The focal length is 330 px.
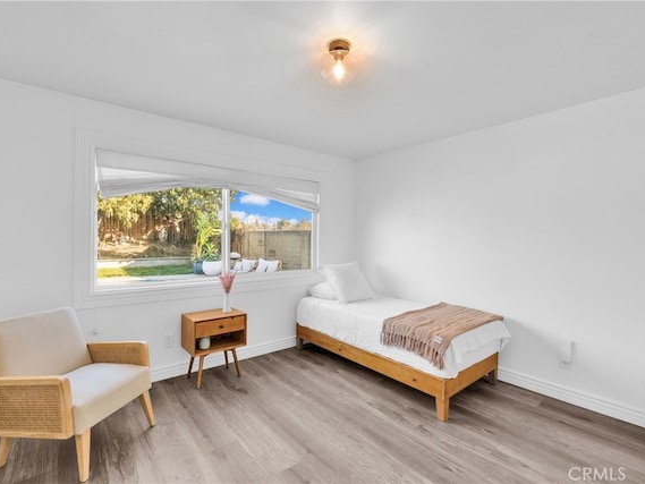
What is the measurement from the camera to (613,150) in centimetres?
249

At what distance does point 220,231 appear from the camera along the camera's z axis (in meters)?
3.46

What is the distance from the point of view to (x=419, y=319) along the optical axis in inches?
113

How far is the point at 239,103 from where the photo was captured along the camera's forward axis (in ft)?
8.82

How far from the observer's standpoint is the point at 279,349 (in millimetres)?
3779

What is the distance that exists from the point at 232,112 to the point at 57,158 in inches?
54.0

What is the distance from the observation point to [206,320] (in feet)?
9.52

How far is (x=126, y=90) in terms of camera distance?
245 centimetres

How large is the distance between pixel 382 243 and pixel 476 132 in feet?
5.30

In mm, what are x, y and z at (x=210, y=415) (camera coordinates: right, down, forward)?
(-823, 1269, 2431)

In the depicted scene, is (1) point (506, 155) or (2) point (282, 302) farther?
(2) point (282, 302)

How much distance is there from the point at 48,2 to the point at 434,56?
199 centimetres

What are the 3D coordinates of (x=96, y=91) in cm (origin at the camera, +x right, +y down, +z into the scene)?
(-169, -113, 247)

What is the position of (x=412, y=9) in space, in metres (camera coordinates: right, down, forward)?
(0.42, -1.10, 1.57)

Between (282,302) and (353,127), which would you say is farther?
(282,302)

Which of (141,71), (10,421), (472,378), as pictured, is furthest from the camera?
(472,378)

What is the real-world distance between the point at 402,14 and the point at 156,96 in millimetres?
1927

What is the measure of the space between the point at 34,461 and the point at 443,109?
12.1ft

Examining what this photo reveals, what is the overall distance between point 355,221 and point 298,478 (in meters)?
3.23

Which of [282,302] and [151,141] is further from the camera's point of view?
[282,302]

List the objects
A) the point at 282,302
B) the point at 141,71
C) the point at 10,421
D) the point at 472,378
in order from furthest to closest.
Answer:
1. the point at 282,302
2. the point at 472,378
3. the point at 141,71
4. the point at 10,421

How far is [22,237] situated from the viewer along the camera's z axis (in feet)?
7.78

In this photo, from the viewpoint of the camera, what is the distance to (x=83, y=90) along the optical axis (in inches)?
96.7
